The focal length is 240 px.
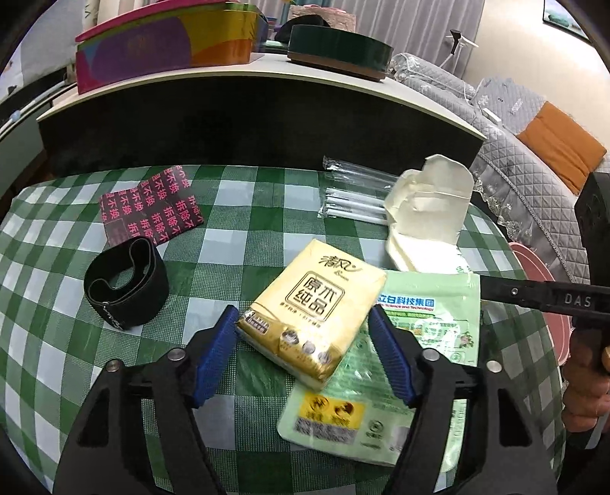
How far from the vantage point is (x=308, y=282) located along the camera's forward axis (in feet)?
0.386

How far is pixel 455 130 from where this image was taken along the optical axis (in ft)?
0.647

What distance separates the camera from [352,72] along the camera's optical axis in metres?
0.219

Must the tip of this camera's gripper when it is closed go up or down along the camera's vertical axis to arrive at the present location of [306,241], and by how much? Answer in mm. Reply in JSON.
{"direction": "up", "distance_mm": 40}

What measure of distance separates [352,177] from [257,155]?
97mm

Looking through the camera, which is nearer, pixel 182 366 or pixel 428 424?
pixel 428 424

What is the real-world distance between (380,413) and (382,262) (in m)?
0.111

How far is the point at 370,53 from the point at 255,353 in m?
0.320

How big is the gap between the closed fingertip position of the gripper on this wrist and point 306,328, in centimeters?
3.0

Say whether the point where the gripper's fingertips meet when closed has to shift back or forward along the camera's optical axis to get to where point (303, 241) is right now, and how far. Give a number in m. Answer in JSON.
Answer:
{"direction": "forward", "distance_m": 0.042}

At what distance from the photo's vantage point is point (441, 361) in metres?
0.067

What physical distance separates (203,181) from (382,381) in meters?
0.207

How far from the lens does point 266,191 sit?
0.653 ft

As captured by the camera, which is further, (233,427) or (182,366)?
(233,427)

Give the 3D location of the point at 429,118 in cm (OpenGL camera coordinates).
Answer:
(12.7, 13.3, -18.9)

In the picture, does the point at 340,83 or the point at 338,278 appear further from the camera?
the point at 340,83

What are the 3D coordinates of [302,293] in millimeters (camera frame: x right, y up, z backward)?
(-1, -22, -113)

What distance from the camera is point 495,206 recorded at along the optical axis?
617 mm

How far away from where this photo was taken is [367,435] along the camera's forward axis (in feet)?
0.272

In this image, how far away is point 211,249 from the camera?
0.154m

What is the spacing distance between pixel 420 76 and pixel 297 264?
5.561ft

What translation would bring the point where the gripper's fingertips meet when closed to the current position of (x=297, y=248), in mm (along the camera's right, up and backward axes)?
(-5, 35, -37)

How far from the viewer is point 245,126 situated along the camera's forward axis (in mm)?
191

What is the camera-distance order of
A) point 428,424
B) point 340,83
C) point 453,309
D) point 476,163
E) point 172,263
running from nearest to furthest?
point 428,424 < point 453,309 < point 172,263 < point 340,83 < point 476,163

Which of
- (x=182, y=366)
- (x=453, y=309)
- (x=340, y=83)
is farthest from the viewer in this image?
(x=340, y=83)

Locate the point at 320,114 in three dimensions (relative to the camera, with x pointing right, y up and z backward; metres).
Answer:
(0.014, 0.122, -0.187)

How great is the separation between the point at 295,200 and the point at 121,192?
0.145m
